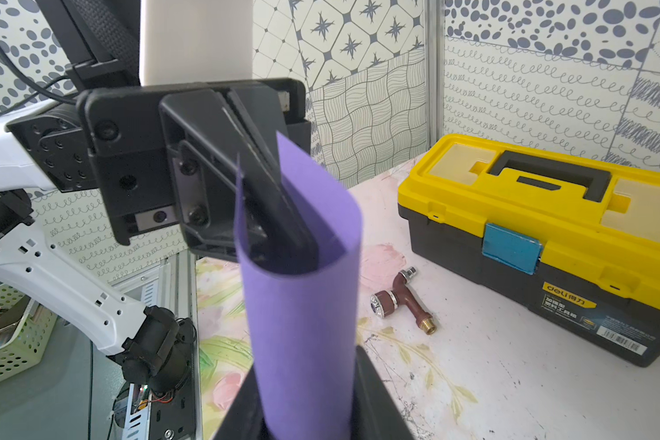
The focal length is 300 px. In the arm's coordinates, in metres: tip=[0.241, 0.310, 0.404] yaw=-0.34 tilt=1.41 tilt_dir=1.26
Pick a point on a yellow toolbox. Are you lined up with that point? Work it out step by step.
Yellow toolbox: at (577, 218)
Going straight down, the gripper lands: below the image
Gap right in the image ≈ 0.290 m
Gap up in the image ≈ 0.230 m
Image right, in the arm's axes = (cos(yaw), sin(yaw)) = (cos(-0.34), sin(-0.34)) = (0.943, -0.333)
Image up, in the arm's axes = (-sin(yaw), cos(yaw)) = (0.333, 0.943)
Move = gap right * image right + gap up * image up = 0.290 * (0.943, -0.333) + 0.230 * (0.333, 0.943) = (0.350, 0.120) m
Goal = tip + move = (0.241, 0.310) + (0.350, 0.120) = (0.591, 0.430) m
Distance to move = sqrt(0.350^2 + 0.120^2) = 0.370 m
Lined up (within 0.02 m)? 0.370 >= 0.02, so no
